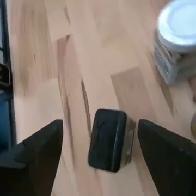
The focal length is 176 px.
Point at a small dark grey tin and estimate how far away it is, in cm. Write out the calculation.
Pixel: (109, 140)
Opposite edges: (107, 171), (116, 110)
Span in pixels = √((116 - 107)² + (171 - 110)²) = 62 px
Physical span ≈ 5.7 cm
Distance = focal length × physical span / span in pixels = 176 × 5.7 / 62 = 16.2 cm
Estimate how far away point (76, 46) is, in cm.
30.1
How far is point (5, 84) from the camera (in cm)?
31.7
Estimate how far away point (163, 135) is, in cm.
8.0
